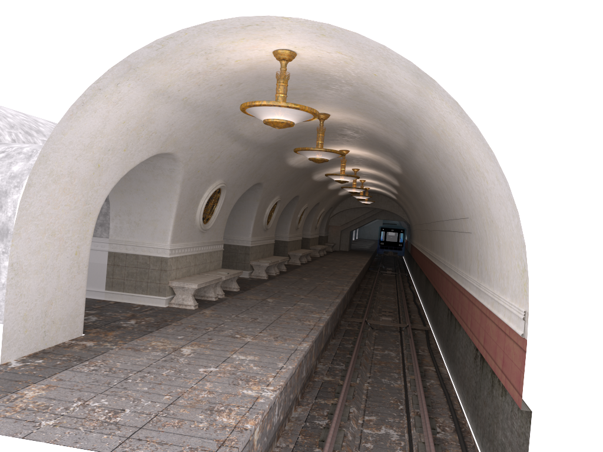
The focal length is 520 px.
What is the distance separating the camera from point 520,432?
5.31 meters

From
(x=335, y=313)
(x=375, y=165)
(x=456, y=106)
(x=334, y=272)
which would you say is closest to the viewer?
(x=456, y=106)

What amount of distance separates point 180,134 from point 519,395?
241 inches

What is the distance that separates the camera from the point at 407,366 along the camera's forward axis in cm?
1122

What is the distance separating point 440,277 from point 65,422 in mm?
10761

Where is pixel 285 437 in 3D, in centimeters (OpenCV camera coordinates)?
(-22, 286, 705)

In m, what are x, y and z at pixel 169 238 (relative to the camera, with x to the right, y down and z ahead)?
(-2.59, 0.25, 10.21)

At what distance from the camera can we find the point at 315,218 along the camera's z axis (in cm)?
2855

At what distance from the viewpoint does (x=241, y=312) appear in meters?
10.3

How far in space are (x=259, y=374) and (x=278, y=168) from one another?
357 inches

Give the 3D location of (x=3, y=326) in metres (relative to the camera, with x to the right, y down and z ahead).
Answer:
(-3.39, 1.15, 5.94)

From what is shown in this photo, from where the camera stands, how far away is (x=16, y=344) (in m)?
6.18

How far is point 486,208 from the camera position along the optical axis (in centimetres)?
654

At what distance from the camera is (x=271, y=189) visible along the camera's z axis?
1623cm

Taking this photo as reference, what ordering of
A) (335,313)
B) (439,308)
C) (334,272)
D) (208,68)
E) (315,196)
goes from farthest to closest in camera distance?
(315,196) > (334,272) > (439,308) > (335,313) > (208,68)

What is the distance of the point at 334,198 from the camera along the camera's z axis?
1167 inches

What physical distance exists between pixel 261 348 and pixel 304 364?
684 millimetres

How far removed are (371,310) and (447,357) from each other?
615 centimetres

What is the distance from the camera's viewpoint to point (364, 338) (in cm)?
1358

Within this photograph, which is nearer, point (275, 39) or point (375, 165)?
point (275, 39)

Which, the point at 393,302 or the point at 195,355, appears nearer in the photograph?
the point at 195,355

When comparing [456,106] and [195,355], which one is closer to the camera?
[456,106]

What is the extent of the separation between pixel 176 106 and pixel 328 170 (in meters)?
12.1
